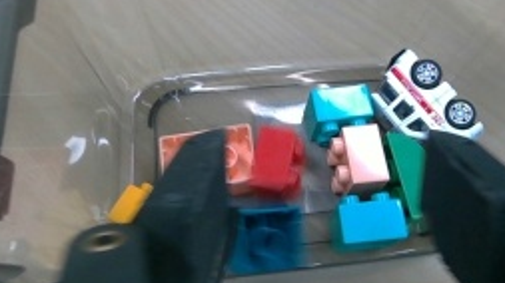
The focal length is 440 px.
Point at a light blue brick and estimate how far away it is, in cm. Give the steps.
Location: (370, 222)
Opposite edges: (334, 224), (404, 216)
Size in the image = √((404 - 334)² + (224 - 216)²) = 70 px
Physical size ≈ 3.3 cm
Distance from the camera = focal length × physical size / size in the image = 440 × 3.3 / 70 = 20.7 cm
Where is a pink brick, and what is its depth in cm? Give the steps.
Location: (362, 156)
Opposite edges: (351, 128), (361, 191)
Size in the image = √((361 - 351)² + (191 - 128)²) = 64 px
Physical size ≈ 3.3 cm
Distance from the camera = focal length × physical size / size in the image = 440 × 3.3 / 64 = 22.7 cm
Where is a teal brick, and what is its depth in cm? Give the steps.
Location: (338, 110)
Opposite edges: (303, 119), (373, 112)
Size in the image = √((373 - 303)² + (119 - 112)²) = 70 px
Physical size ≈ 4.0 cm
Distance from the camera = focal length × physical size / size in the image = 440 × 4.0 / 70 = 25.1 cm
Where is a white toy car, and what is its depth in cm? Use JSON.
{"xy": [424, 98], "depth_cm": 23.1}
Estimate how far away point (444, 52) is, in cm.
30.0
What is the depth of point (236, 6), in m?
0.298
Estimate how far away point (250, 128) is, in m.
0.238
